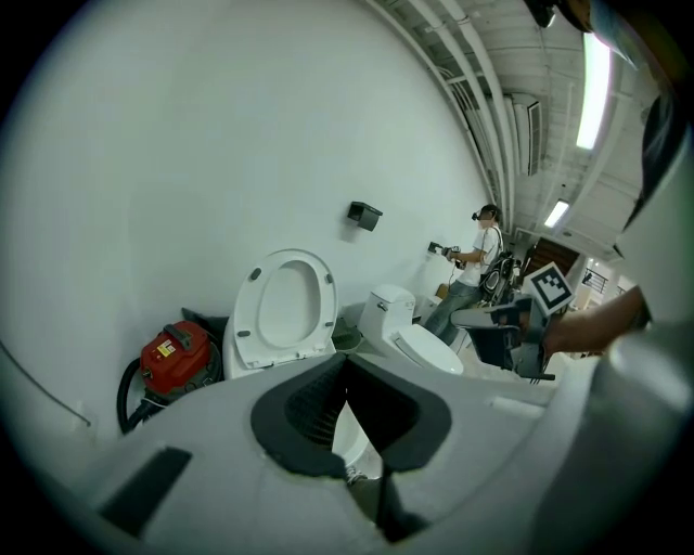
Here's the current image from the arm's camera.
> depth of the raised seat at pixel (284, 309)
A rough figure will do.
Roughly 55 centimeters
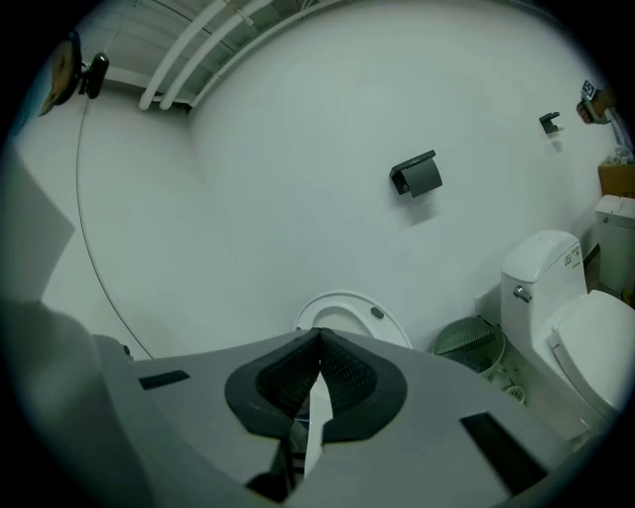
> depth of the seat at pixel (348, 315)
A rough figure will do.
Roughly 42 centimeters
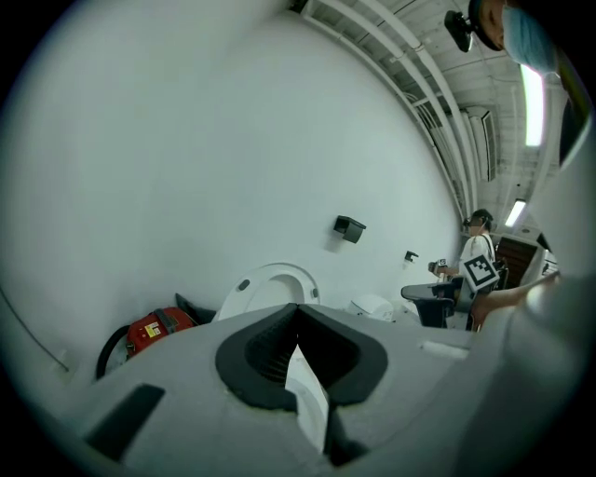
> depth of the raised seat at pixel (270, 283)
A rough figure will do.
Roughly 45 centimeters
